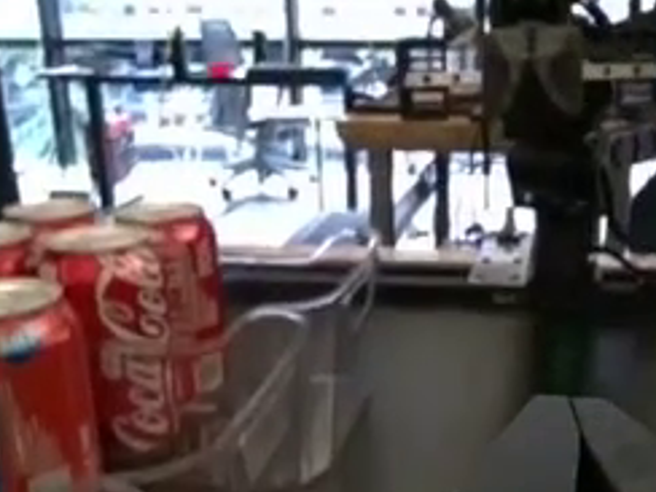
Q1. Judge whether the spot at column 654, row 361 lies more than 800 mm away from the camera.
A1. no

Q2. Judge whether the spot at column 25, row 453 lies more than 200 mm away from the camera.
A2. yes

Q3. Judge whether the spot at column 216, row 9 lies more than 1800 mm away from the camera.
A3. yes

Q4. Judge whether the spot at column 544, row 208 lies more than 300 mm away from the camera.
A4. yes

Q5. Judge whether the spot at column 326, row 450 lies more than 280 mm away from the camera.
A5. yes

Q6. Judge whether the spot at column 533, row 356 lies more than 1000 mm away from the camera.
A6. no

